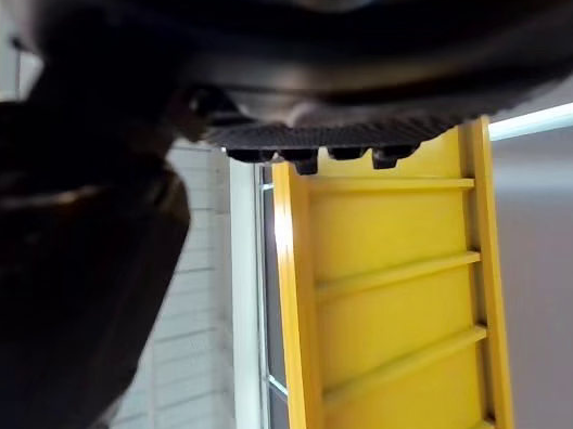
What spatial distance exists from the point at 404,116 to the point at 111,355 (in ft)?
0.207

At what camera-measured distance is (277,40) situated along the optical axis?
0.049m

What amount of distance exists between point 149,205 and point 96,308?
0.015 m

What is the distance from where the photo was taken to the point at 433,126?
66 mm

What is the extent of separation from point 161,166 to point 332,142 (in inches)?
1.55

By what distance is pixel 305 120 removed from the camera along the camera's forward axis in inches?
2.42

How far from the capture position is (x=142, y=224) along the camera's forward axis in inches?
1.82

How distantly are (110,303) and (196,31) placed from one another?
0.129ft

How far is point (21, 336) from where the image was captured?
39 millimetres

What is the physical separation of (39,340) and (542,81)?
84 mm

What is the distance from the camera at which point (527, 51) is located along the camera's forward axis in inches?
1.98

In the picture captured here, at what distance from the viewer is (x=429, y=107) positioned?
0.059 meters

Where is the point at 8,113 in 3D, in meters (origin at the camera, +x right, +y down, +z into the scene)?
(-0.036, -0.013, 0.044)

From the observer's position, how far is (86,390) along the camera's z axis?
45mm

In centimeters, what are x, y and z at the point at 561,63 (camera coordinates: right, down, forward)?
(4.6, -2.5, 5.2)

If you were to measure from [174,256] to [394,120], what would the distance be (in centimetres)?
4.8

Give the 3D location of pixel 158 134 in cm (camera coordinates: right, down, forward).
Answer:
(-2.0, -1.2, 5.2)

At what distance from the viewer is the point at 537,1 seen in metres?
0.044
